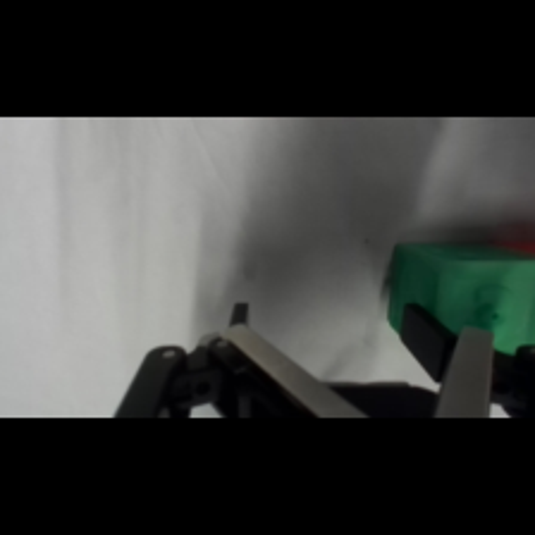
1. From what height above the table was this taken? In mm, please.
181
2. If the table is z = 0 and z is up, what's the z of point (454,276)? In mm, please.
53
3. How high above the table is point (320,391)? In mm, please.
111
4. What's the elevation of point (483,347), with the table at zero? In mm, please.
88
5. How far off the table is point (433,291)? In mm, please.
48
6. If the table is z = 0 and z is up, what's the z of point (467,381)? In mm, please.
106
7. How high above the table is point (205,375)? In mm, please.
91
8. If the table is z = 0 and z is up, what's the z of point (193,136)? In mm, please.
0
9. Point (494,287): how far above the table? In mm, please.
49
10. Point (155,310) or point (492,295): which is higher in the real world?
point (492,295)
